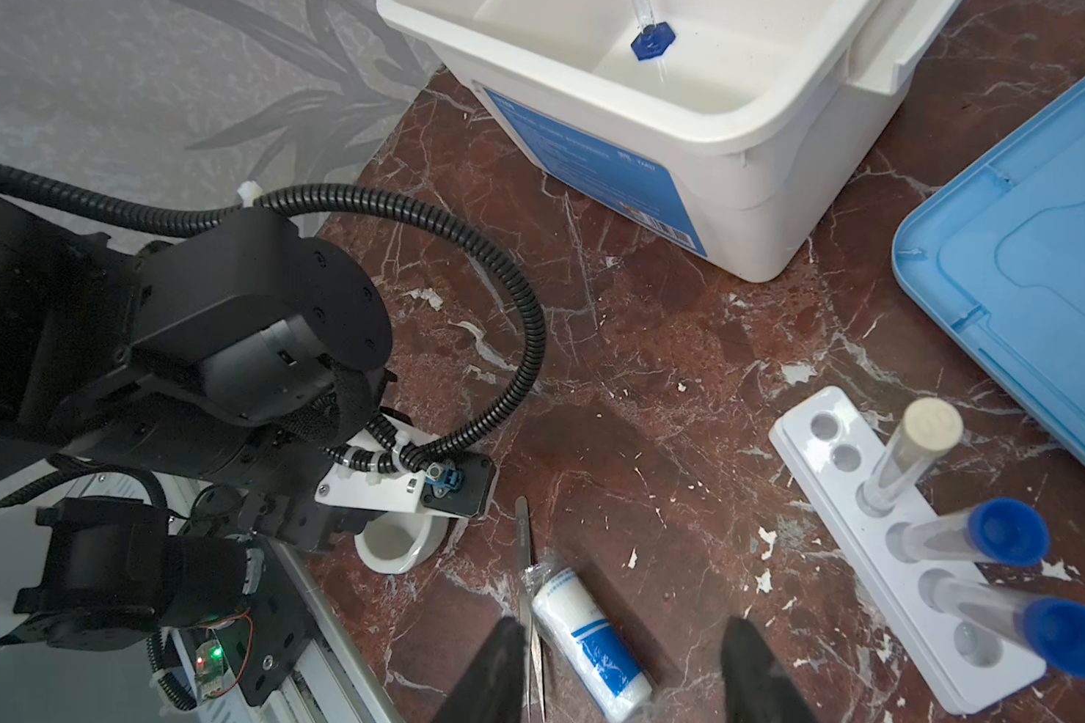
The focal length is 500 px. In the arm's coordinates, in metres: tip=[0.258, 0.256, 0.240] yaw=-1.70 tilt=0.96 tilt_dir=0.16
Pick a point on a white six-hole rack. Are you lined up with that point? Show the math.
White six-hole rack: at (830, 438)
Going straight down, the gripper lands at: (760, 613)
Error right in the image ≈ 0.052 m
Error up in the image ≈ 0.078 m
Image right, in the arm's axes = (cos(yaw), sin(yaw)) = (cos(-1.70), sin(-1.70)) = (-0.129, -0.992)
Image up, in the arm's axes = (-sin(yaw), cos(yaw)) = (0.992, -0.129)
Move = error right * image right + error up * image up = 0.052 * (-0.129, -0.992) + 0.078 * (0.992, -0.129) = (0.071, -0.062) m
New position = tip + move = (0.258, 0.256) + (0.071, -0.062) = (0.329, 0.194) m
Distance to move = sqrt(0.071^2 + (-0.062)^2) = 0.094 m
Lined up (within 0.02 m)? 0.094 >= 0.02, so no
